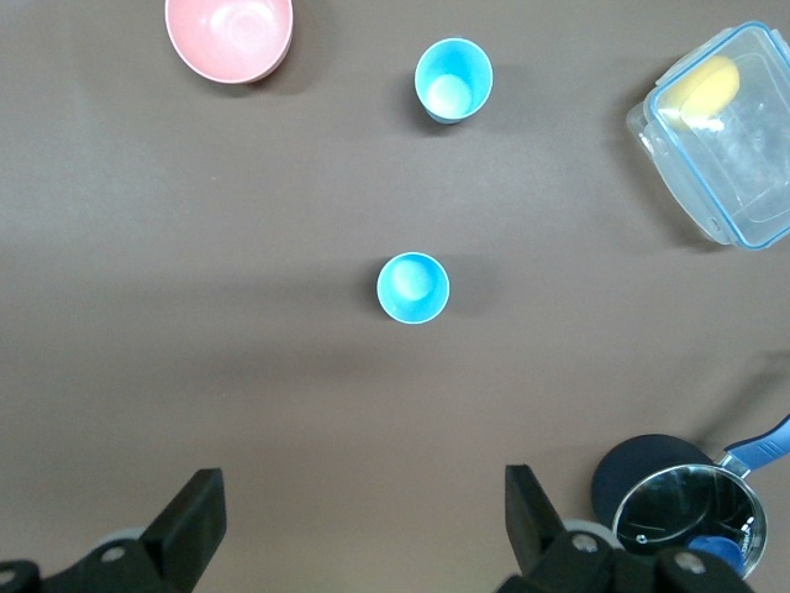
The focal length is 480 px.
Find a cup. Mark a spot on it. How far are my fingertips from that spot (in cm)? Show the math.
Where the fingertips would meet: at (366, 472), depth ≈ 16.4 cm
Cup: at (453, 74), depth ≈ 52.9 cm
Ahead = object depth - fingertip depth = 52.9 - 16.4 = 36.5 cm
Right of the fingertips ≈ 7.2 cm
Down from the fingertips ≈ -30.8 cm
Distance = sqrt(ahead^2 + right^2 + down^2) = sqrt(36.5^2 + 7.2^2 + (-30.8)^2) = 48.3 cm
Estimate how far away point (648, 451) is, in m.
0.57
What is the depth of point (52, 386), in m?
0.63
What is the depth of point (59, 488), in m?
0.66
